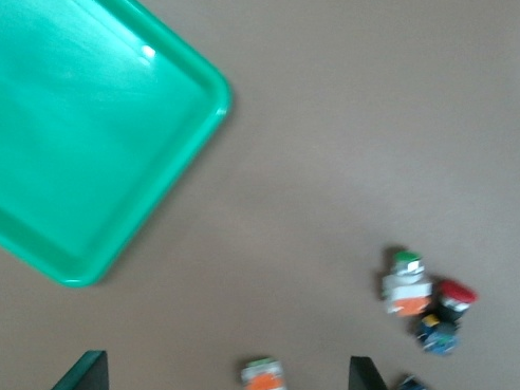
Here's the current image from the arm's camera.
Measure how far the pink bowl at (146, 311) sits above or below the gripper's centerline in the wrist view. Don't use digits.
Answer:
No pink bowl in this image
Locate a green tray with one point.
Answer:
(50, 103)
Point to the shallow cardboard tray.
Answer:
Not visible
